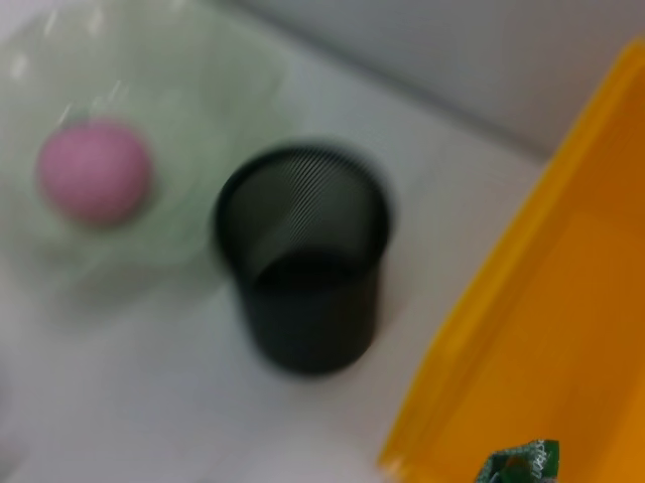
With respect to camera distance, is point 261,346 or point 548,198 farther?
point 261,346

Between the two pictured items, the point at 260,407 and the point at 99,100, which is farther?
the point at 99,100

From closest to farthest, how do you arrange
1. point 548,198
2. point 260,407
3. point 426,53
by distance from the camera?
point 548,198
point 260,407
point 426,53

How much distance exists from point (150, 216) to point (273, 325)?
6.01 inches

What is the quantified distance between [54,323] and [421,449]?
0.755 ft

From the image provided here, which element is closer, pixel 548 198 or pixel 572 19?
pixel 548 198

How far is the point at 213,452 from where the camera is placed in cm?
33.0

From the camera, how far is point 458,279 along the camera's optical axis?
38.0 centimetres

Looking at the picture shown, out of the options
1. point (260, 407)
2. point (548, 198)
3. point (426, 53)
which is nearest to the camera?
point (548, 198)

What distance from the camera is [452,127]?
44.2 centimetres

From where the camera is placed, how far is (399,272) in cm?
38.4

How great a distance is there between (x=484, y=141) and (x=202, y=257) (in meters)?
0.212

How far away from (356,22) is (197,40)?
0.447 feet

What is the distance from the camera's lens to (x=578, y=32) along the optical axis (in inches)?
13.60

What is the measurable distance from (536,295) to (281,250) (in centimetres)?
15.7

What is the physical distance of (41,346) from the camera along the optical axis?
0.368 m

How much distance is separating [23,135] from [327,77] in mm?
223

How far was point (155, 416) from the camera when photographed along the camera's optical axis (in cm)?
34.2

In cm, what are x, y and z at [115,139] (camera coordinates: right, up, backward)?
(-13.5, 6.5, -38.8)

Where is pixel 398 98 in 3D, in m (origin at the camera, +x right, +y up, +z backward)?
(0.052, 0.109, -0.460)

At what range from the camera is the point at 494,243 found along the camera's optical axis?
0.393 m

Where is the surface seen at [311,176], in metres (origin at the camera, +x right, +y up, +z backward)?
(-0.010, 0.037, -0.341)

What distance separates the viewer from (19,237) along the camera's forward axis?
1.327 ft
